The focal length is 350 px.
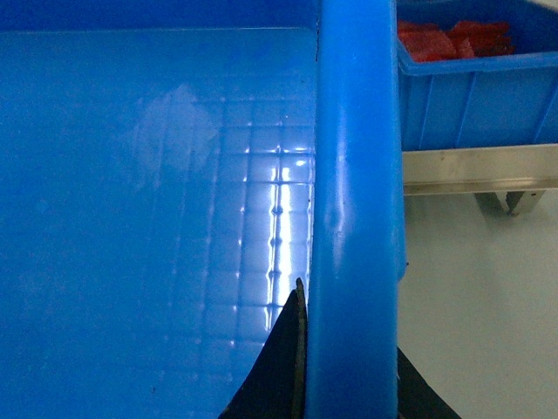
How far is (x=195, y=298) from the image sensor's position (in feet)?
0.73

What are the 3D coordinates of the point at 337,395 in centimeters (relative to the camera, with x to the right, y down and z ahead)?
(0.9, 3.2, 6.2)

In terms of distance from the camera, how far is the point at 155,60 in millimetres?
273

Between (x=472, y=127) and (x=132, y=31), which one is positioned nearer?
(x=132, y=31)

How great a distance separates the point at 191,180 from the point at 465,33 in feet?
2.93

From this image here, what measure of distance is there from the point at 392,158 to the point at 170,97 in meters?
0.23

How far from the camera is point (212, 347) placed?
0.22 meters

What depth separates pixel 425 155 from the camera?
25.76 inches

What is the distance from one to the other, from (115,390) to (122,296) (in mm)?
56

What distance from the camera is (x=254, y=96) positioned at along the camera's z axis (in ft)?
0.85

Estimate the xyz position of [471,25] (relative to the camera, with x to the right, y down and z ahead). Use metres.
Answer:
(0.454, -0.465, 0.843)

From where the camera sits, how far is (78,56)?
0.935 feet

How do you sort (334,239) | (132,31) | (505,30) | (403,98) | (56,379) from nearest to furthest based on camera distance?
(334,239) → (56,379) → (132,31) → (403,98) → (505,30)

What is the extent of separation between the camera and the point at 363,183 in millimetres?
69

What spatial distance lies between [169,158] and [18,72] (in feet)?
0.52

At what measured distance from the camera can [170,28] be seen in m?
0.29

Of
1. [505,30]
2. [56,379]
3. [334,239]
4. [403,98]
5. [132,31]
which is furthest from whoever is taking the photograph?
[505,30]

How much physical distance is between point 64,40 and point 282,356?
341 mm

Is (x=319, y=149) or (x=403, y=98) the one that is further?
(x=403, y=98)

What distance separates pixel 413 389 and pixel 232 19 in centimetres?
29.8

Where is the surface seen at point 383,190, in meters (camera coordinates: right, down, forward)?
(0.019, -0.005, 0.069)

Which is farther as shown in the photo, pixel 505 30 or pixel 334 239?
pixel 505 30

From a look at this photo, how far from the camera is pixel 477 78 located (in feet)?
1.79
